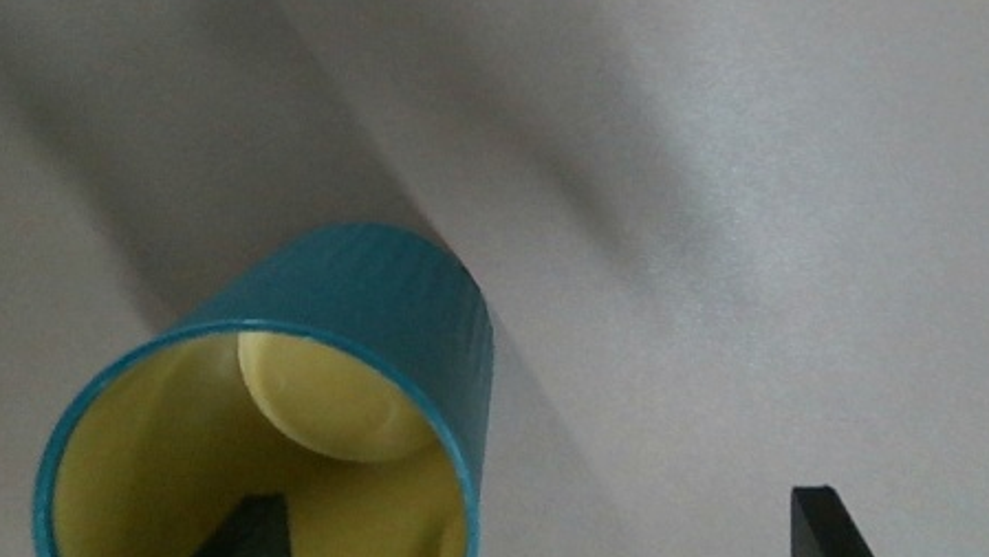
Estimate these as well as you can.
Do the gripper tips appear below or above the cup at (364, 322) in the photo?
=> below
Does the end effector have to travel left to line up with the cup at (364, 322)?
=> yes
